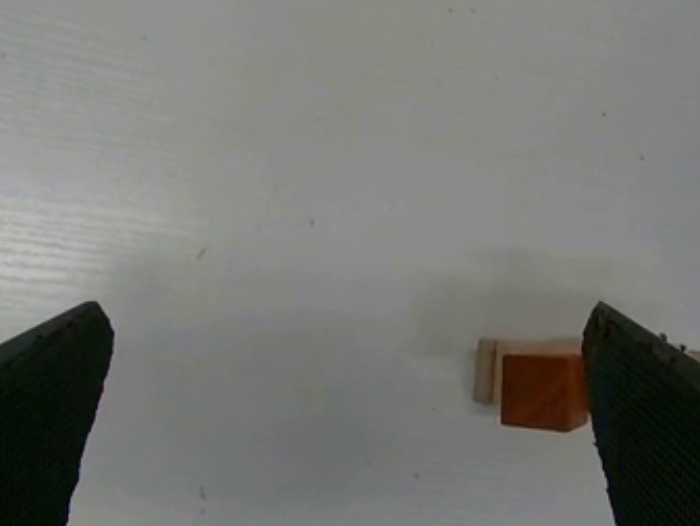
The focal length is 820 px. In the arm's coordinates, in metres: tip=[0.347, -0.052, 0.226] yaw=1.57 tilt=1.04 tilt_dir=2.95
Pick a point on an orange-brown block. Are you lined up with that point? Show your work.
Orange-brown block: pixel (543, 387)
Spot straight below the gripper: (209, 320)
Gap right in the image: about 0.129 m
Gap up in the image: about -0.027 m
Image right, in the arm's axes = (cos(yaw), sin(yaw)) = (cos(1.57), sin(1.57)) = (0.001, 1.000)
Image up, in the arm's axes = (-sin(yaw), cos(yaw)) = (-1.000, 0.001)
Move = gap right * image right + gap up * image up = 0.129 * (0.001, 1.000) + (-0.027) * (-1.000, 0.001) = (0.027, 0.129) m
Target = tip + move = (0.347, -0.052) + (0.027, 0.129) = (0.374, 0.077) m
Length of the move = sqrt(0.027^2 + 0.129^2) = 0.132 m
Lined up (within 0.02 m)? 0.132 >= 0.02, so no
